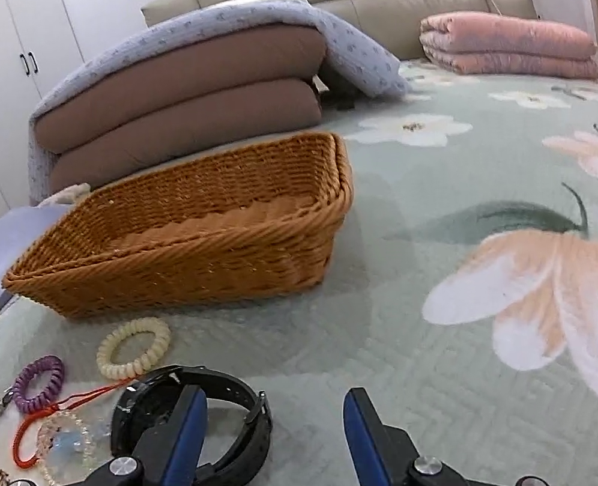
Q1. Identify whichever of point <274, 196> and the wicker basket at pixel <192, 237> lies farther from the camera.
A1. Between point <274, 196> and the wicker basket at pixel <192, 237>, the more distant from the lens is point <274, 196>.

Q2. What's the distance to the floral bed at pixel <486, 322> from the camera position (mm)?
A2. From the look of it, the floral bed at pixel <486, 322> is 180 mm from the camera.

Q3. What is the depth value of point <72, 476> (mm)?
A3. The camera's distance to point <72, 476> comes out to 142 mm.

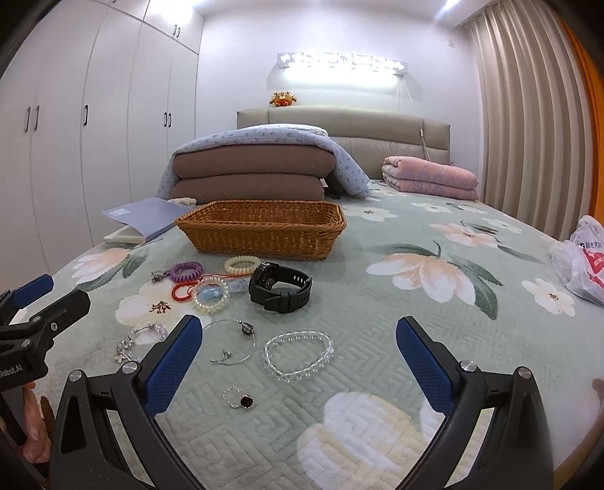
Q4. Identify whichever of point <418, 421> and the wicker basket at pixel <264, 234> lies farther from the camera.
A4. Between point <418, 421> and the wicker basket at pixel <264, 234>, the more distant from the lens is the wicker basket at pixel <264, 234>.

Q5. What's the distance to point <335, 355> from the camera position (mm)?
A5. From the look of it, point <335, 355> is 189 mm from the camera.

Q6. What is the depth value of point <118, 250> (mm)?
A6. The camera's distance to point <118, 250> comes out to 403 mm.

